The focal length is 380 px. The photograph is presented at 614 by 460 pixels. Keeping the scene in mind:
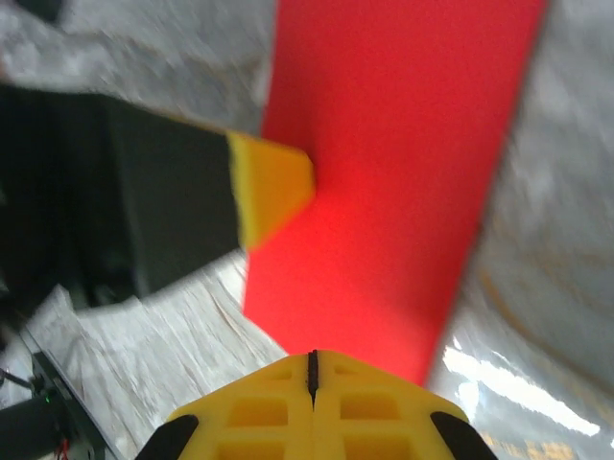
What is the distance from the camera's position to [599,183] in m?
0.09

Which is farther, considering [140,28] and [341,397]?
[140,28]

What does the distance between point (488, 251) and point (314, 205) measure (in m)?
0.06

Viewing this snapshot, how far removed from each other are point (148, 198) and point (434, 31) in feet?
0.31

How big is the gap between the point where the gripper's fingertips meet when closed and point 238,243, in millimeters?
45

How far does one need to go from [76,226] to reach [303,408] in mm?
84

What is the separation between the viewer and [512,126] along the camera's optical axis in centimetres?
9.5

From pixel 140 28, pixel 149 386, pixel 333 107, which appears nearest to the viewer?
pixel 333 107

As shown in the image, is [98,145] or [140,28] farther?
[140,28]

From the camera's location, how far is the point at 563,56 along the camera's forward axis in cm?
8.7

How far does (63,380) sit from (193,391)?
0.951 feet

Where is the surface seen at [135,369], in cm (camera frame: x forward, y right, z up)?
(27.3, -12.7, -10.2)

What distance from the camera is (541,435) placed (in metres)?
0.10

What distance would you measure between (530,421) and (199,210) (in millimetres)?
109

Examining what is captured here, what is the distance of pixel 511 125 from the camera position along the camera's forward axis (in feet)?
0.31

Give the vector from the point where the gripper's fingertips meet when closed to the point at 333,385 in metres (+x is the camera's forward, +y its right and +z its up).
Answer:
(-0.020, 0.004, 0.005)

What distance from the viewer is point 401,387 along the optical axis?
7.1 cm

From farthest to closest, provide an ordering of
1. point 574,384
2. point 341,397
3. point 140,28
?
point 140,28
point 574,384
point 341,397

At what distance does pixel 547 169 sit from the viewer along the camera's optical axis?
0.09 m

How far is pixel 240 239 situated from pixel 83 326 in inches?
12.02

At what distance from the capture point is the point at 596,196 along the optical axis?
0.281 ft

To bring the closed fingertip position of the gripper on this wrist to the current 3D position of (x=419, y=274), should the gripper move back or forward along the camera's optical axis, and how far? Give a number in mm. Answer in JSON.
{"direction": "forward", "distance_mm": 24}

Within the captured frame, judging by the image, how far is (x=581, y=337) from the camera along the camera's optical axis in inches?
3.57

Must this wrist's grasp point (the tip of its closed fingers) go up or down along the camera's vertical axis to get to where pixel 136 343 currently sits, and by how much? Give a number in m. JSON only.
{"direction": "down", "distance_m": 0.046}

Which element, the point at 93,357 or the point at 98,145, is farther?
the point at 93,357

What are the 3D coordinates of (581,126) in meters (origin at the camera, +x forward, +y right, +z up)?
(0.086, 0.064, 0.024)

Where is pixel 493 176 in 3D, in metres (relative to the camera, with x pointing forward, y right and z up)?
(0.100, 0.050, 0.014)
